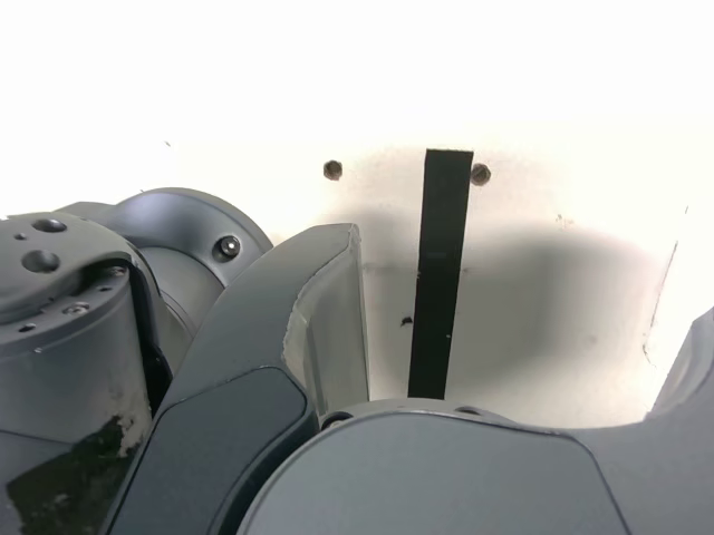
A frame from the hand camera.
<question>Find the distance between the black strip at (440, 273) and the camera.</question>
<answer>Looks like 0.209 m.</answer>
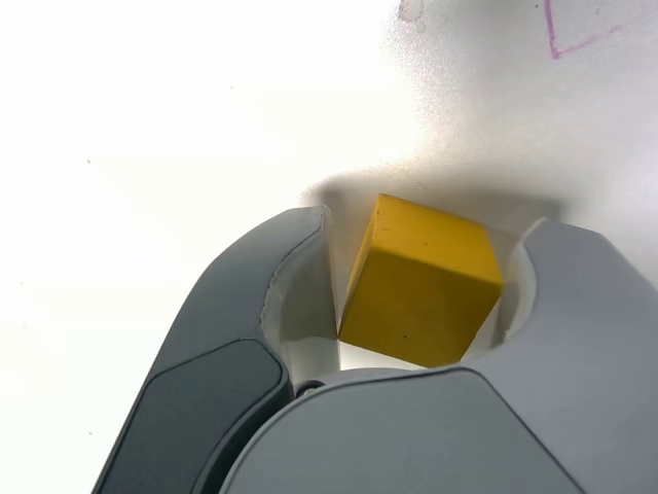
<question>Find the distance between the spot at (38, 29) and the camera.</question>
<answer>Looks like 0.137 m.</answer>
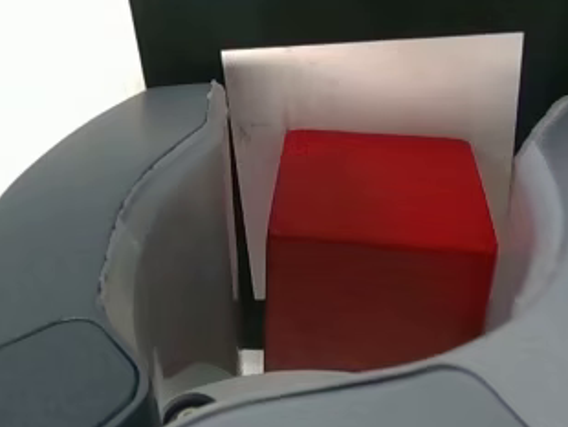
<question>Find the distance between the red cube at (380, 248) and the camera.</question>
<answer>Looks like 0.125 m.</answer>
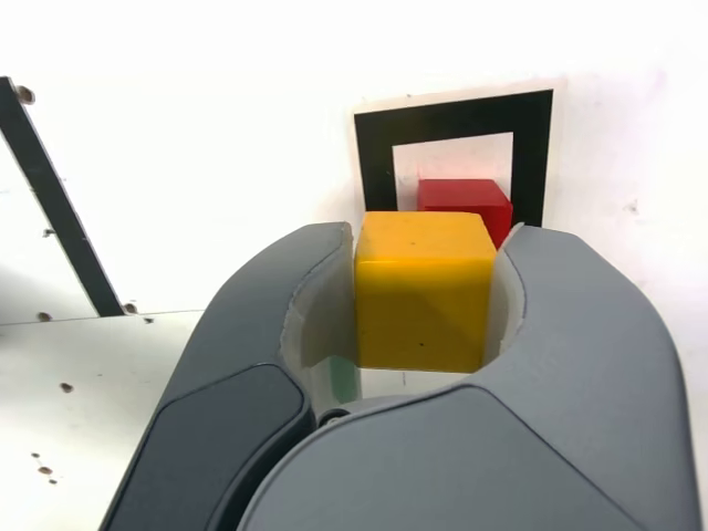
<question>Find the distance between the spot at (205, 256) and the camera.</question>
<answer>Looks like 0.263 m.</answer>
